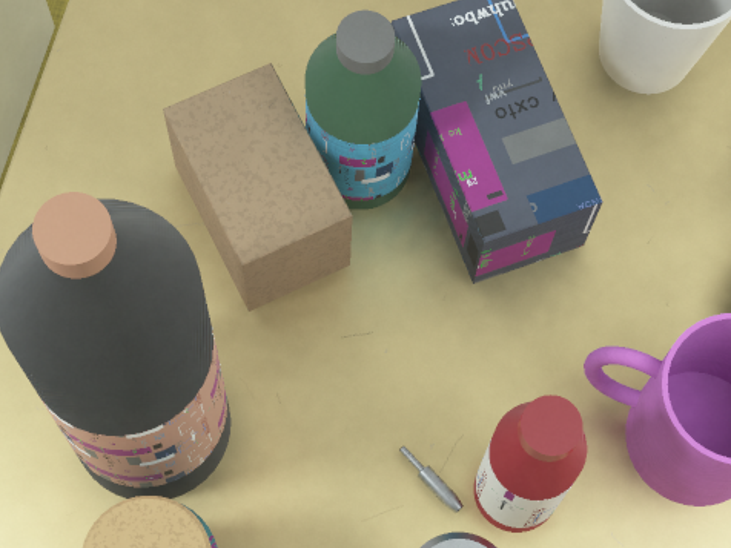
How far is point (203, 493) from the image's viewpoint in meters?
0.912

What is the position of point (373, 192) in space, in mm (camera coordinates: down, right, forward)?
(-47, 5, 948)

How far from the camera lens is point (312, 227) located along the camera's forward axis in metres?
0.880

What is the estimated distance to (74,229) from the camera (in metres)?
0.631

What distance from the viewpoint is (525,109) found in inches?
36.09

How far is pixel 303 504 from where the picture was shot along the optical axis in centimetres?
91.2

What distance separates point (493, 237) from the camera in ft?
2.923

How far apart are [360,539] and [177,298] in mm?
268

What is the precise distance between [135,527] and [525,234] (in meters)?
0.271

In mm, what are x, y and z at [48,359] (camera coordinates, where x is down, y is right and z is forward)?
(36, -131, 683)

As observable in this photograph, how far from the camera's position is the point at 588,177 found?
2.966 ft

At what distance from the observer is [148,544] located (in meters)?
0.789

